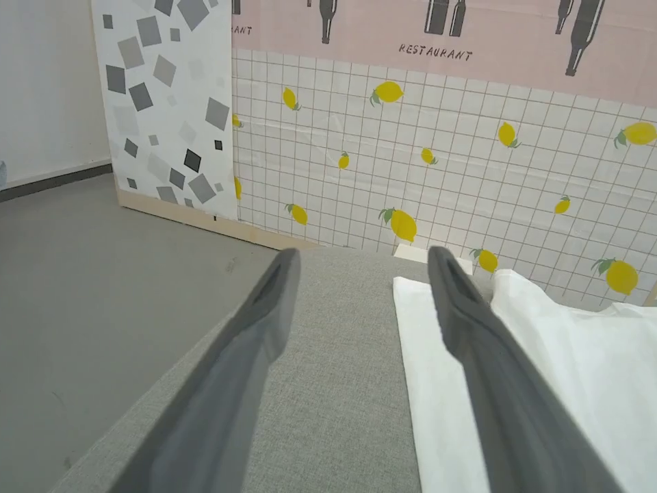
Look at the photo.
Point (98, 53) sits 1.12 metres from the camera.
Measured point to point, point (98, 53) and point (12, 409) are 1.08 metres apart.
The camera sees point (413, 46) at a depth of 0.80 metres.
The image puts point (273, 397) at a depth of 0.28 metres.
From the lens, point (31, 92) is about 1.34 metres away.
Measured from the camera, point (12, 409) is 0.66 metres away.
